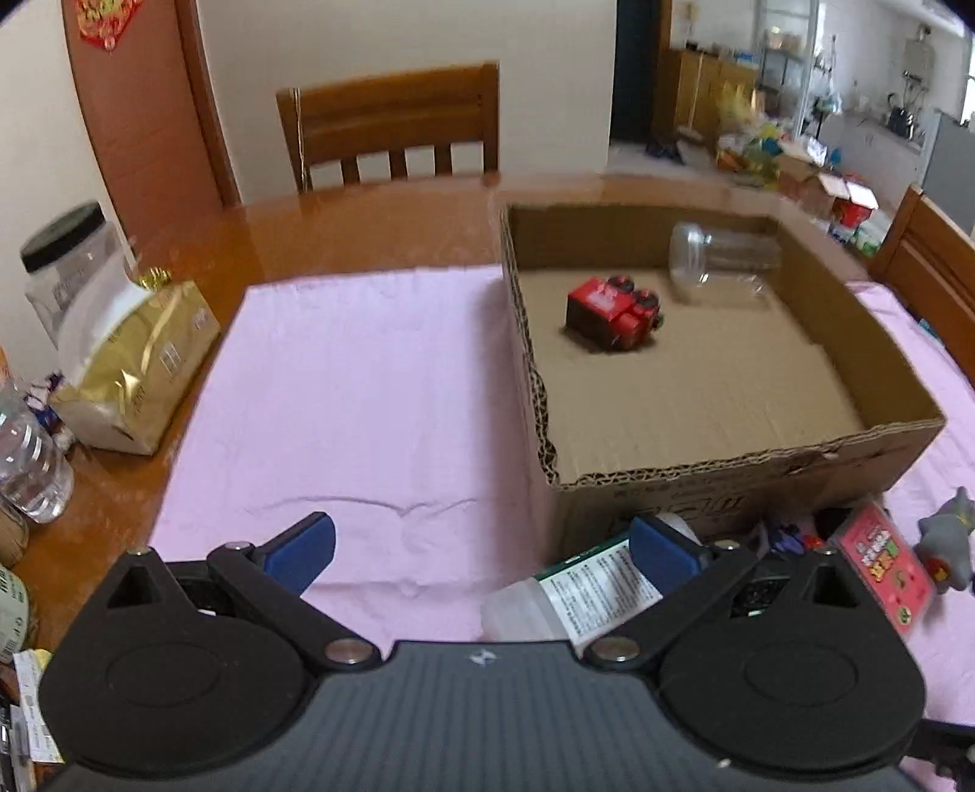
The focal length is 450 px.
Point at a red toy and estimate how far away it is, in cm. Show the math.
Position in the image: (614, 314)
Opposite edges: (575, 289), (650, 333)
Size in the image = sqrt((650 - 575)^2 + (333 - 289)^2) = 87 px
True size: about 5.7 cm
Distance from the camera = focal length * true size / size in the image = 450 * 5.7 / 87 = 29.5 cm
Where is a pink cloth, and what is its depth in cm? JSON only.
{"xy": [364, 399], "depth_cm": 28.4}
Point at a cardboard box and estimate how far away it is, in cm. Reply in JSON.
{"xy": [790, 405], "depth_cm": 25.2}
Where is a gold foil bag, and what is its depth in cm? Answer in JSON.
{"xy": [140, 372], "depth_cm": 24.4}
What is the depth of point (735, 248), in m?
0.30
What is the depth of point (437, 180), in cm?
53.1
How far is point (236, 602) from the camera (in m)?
0.07
